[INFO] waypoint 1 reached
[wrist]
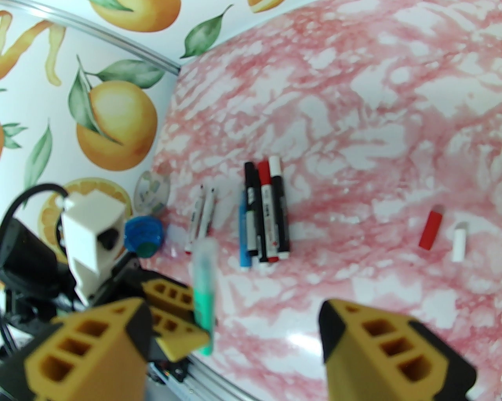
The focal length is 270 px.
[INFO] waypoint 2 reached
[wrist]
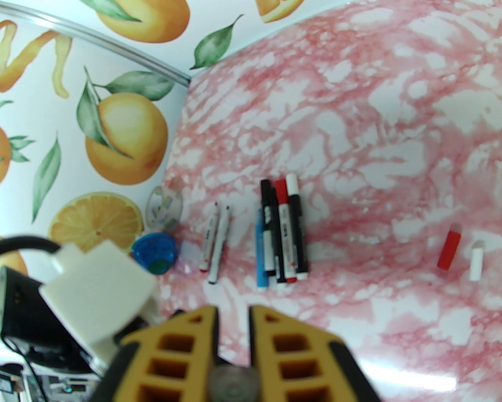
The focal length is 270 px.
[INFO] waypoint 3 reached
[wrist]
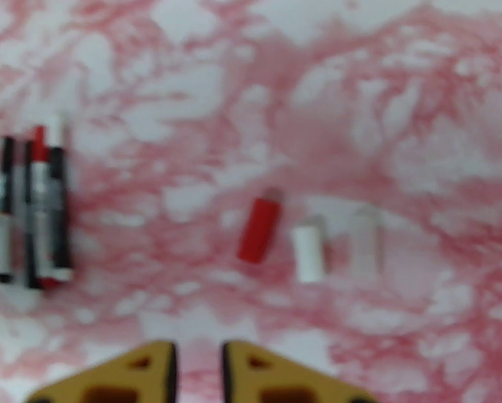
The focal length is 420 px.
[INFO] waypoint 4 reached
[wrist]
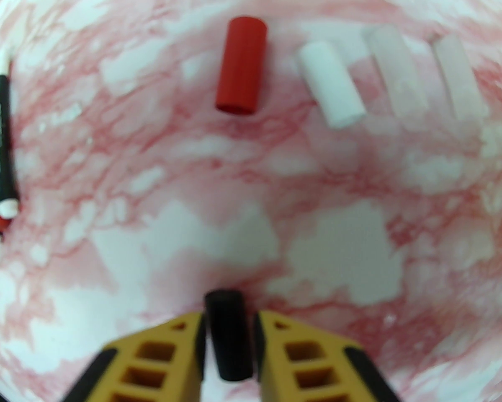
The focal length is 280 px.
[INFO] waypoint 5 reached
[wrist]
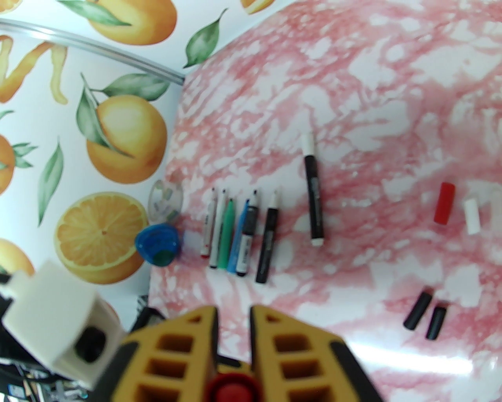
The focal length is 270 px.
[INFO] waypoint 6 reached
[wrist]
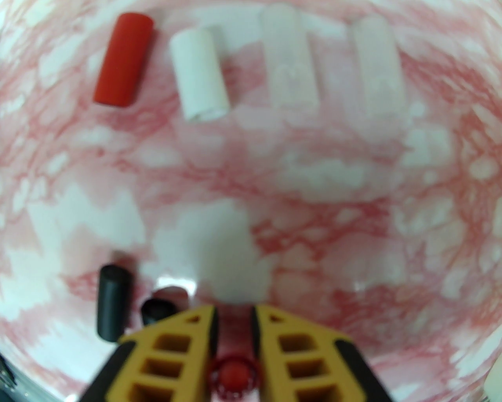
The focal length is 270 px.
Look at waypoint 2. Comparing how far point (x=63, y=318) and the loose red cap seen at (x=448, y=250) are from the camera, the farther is the loose red cap seen at (x=448, y=250).
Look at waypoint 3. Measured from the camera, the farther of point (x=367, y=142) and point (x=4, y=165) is point (x=4, y=165).
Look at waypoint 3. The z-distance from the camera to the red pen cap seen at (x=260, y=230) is 24.2 centimeters.
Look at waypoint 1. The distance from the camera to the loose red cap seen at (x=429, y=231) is 19.5 centimeters.
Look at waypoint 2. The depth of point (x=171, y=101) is 79.6 centimeters.
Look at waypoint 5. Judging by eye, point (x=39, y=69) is 53.8 centimeters from the camera.
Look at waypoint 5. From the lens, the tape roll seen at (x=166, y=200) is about 58.4 centimeters away.
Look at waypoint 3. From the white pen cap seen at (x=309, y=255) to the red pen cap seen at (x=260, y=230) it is 3.3 centimeters.
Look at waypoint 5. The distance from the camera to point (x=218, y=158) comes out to 50.7 centimeters.
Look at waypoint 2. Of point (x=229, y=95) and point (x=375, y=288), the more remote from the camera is point (x=229, y=95).
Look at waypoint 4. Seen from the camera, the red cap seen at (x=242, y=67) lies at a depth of 9.2 centimeters.
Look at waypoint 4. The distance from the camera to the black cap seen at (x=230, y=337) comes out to 9.5 centimeters.
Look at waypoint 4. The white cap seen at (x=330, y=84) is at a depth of 8.7 centimeters.
